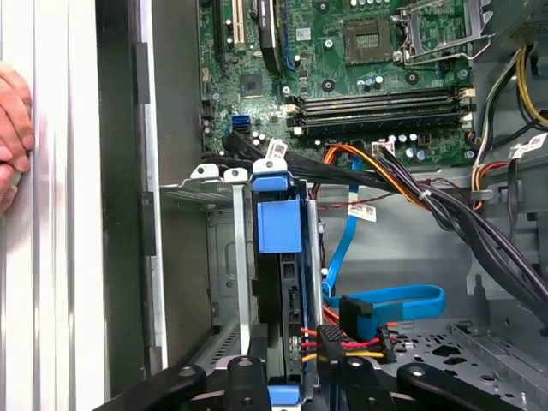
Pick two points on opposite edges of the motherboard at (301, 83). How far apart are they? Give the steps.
True span ~ 24.7 cm
Endpoints: (201, 83), (471, 83)
Apparent span = 471 - 201 = 270 px
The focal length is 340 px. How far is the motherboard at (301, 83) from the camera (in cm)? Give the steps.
Distance from the camera = focal length * true span / apparent span = 340 * 24.7 / 270 = 31.1 cm
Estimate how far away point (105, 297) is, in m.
0.165
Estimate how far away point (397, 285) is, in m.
0.320
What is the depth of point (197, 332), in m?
0.276
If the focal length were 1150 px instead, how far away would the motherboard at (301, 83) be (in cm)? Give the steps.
Distance from the camera = focal length * true span / apparent span = 1150 * 24.7 / 270 = 105.2 cm
